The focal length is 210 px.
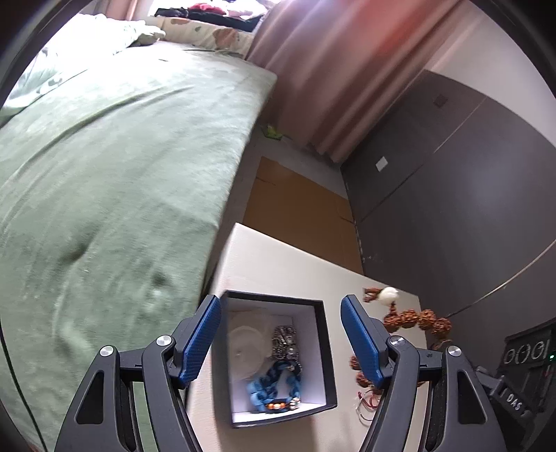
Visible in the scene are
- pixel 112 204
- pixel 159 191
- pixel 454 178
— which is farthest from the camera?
pixel 454 178

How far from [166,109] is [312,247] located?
0.83 metres

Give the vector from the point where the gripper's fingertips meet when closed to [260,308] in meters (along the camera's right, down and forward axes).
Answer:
(-0.019, 0.030, 0.070)

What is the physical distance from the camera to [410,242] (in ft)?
2.81

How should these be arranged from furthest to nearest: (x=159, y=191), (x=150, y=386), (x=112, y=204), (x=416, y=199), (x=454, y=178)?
1. (x=416, y=199)
2. (x=454, y=178)
3. (x=159, y=191)
4. (x=112, y=204)
5. (x=150, y=386)

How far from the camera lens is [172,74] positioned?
0.50 metres

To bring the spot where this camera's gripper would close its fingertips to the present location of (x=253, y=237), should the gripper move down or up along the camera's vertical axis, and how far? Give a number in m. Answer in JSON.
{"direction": "up", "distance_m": 0.040}

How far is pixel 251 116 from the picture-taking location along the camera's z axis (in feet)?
1.76

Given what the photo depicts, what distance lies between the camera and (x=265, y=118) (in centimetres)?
138.8

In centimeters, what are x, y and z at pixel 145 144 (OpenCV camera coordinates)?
(-23.2, -16.8, 28.8)

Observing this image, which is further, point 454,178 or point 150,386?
point 454,178

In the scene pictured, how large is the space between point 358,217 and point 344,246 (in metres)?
0.29

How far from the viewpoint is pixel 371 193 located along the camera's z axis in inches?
48.75

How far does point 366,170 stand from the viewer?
135.3 centimetres

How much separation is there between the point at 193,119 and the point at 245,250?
339mm

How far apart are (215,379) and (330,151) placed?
5.532ft

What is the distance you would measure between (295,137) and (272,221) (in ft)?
2.76

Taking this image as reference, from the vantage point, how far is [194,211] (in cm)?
27.0

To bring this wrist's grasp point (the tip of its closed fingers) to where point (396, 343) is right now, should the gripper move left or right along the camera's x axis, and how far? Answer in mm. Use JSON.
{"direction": "right", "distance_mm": 48}

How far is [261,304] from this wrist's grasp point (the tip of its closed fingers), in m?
0.07

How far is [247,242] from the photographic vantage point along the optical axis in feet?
0.93

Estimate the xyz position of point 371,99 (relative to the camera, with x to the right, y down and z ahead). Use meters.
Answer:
(0.641, -0.992, 1.149)

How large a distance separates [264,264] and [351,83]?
1.42 metres

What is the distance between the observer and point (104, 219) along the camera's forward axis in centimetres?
19.3

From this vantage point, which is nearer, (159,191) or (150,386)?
(150,386)

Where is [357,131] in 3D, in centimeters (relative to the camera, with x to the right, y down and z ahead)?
(57.5, -81.2, 135.3)
